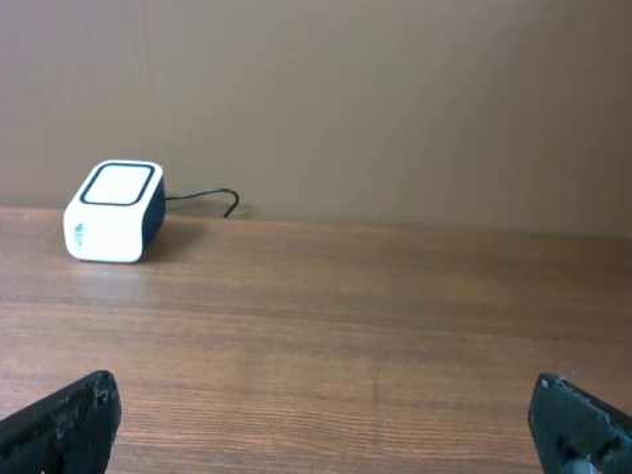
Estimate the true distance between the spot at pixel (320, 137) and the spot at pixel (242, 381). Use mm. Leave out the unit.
357
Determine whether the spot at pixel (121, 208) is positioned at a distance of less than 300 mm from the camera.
No
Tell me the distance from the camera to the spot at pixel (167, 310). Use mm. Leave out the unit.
425
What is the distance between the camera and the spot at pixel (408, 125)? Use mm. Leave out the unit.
579
